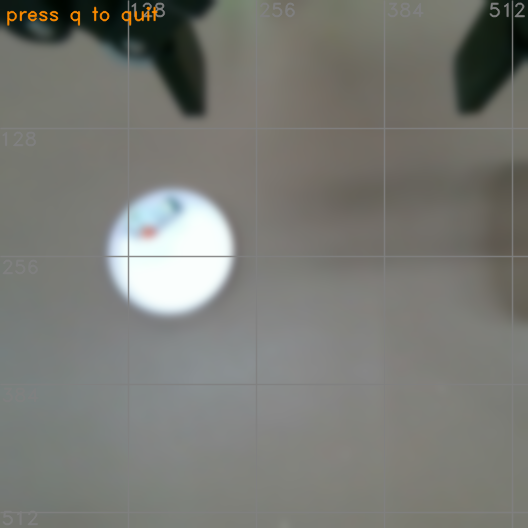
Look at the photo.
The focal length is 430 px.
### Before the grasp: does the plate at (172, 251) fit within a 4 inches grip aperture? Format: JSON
{"value": false}

